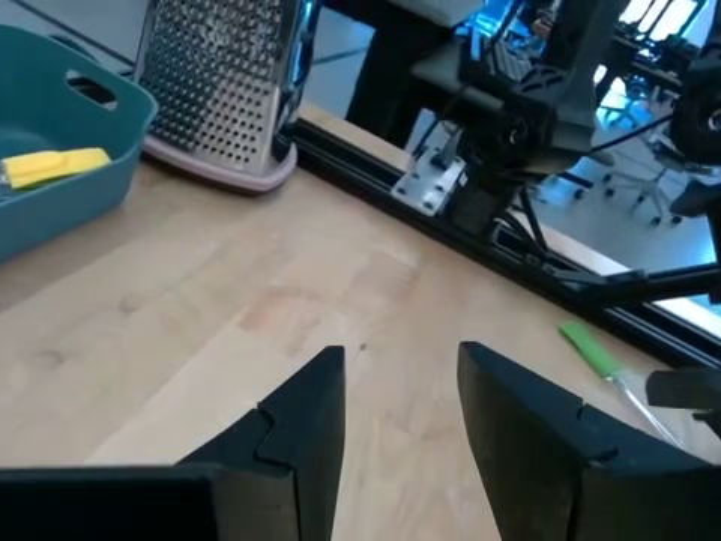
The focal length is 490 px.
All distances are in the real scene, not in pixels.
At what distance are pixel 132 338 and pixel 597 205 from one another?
3.820m

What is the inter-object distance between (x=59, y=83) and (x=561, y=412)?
0.422 meters

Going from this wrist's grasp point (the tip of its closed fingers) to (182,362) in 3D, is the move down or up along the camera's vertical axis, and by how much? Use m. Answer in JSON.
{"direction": "down", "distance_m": 0.033}

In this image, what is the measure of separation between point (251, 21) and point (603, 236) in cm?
322.8

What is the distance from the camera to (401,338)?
360mm

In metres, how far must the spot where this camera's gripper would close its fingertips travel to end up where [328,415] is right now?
0.034

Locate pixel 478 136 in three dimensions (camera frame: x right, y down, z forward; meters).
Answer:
(0.110, -0.125, 0.455)

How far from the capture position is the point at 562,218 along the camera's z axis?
314.8 centimetres

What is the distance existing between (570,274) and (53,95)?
0.475 meters

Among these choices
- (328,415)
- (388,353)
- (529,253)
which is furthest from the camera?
(529,253)

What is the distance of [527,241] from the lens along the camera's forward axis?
49.3cm

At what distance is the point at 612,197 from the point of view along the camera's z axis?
379.2 cm

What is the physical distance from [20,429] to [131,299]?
9.9 cm

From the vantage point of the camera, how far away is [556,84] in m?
0.408

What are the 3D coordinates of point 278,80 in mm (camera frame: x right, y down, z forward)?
(-66, -153, 392)

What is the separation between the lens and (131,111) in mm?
352

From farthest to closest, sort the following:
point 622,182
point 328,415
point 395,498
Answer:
point 622,182
point 395,498
point 328,415

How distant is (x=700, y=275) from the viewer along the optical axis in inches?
16.63

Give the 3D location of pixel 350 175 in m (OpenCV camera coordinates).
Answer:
(-0.010, -0.098, 0.502)

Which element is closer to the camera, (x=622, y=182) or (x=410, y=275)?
(x=410, y=275)

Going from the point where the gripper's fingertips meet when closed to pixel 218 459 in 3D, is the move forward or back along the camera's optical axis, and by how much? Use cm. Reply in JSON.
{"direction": "back", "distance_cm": 5.0}

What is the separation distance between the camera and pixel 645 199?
3.857 meters

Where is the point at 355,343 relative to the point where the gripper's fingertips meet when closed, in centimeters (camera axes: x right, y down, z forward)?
(-1.2, 3.1, 23.0)

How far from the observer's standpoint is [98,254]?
31.7 cm

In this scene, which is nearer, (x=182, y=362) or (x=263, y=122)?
(x=182, y=362)

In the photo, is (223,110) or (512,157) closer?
(223,110)

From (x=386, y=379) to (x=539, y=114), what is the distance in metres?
0.257
